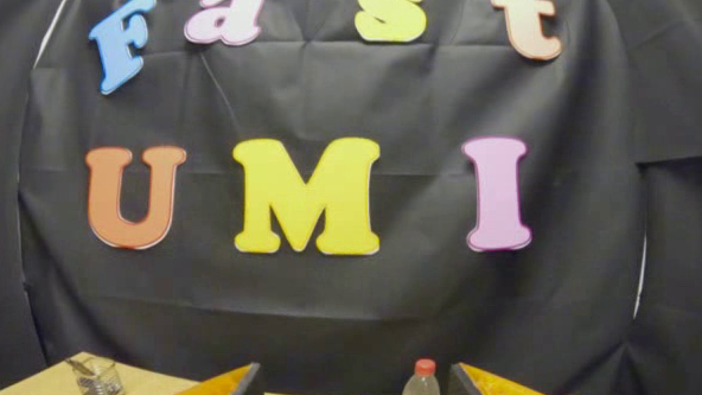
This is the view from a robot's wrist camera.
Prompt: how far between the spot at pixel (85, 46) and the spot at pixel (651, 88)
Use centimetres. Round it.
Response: 169 cm

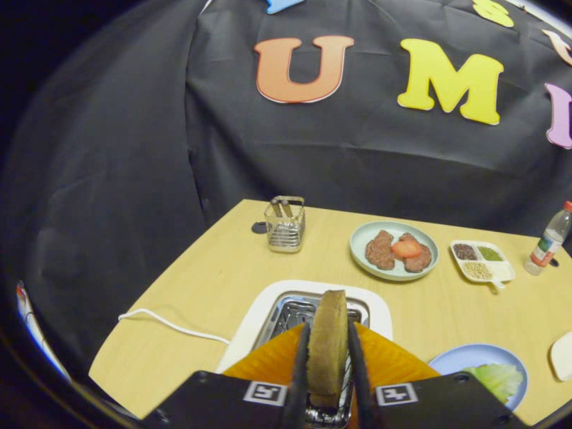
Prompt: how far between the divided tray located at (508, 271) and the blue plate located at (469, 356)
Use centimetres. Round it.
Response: 30 cm

